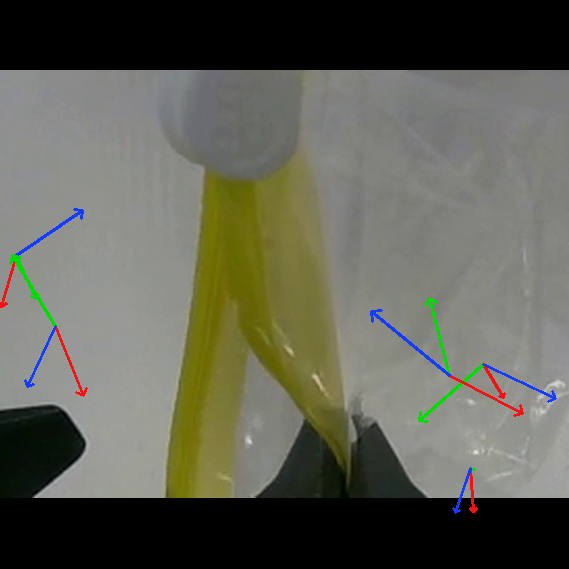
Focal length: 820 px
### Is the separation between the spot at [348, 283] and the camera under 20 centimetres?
no

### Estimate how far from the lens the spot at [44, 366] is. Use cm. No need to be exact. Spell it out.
thirty-one centimetres

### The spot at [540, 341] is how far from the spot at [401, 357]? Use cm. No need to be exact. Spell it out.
four centimetres

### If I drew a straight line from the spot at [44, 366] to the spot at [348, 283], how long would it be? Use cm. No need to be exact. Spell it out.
thirteen centimetres

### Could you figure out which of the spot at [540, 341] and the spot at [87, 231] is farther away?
the spot at [87, 231]

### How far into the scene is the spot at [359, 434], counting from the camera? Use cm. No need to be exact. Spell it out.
thirteen centimetres

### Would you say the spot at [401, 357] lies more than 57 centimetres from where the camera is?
no

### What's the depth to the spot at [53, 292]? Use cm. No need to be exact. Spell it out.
thirty centimetres

